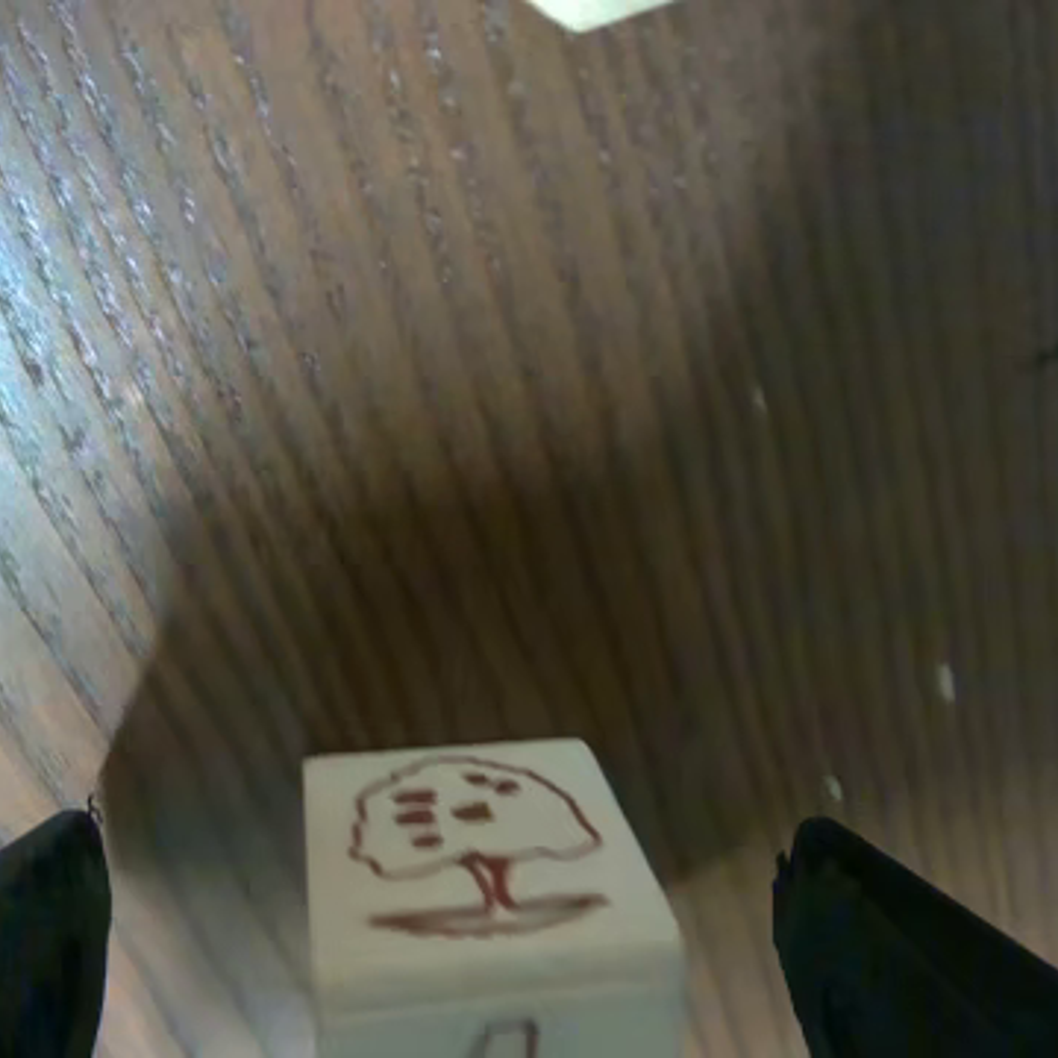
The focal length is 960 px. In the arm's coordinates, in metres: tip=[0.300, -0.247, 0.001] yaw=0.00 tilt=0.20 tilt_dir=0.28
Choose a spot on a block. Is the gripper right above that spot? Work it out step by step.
Block: pixel (492, 930)
Spot straight below the gripper: (419, 807)
Error right in the picture ≈ 0.001 m
Error up in the picture ≈ 0.011 m (measured in the arm's xy plane; from this camera angle, the point appears below the landing spot)
Picture right, in the arm's axes = (cos(yaw), sin(yaw)) = (cos(0.00), sin(0.00)) = (1.000, 0.000)
Picture up, in the arm's axes = (-sin(yaw), cos(yaw)) = (0.000, 1.000)
Move = error right × picture right + error up × picture up = 0.001 × (1.000, 0.000) + 0.011 × (0.000, 1.000) = (0.001, 0.011) m
Goal = tip + move = (0.300, -0.247) + (0.001, 0.011) = (0.301, -0.236) m
Length of the move = √(0.001² + 0.011²) = 0.011 m
Lined up (within 0.02 m)? 0.011 < 0.02, so yes
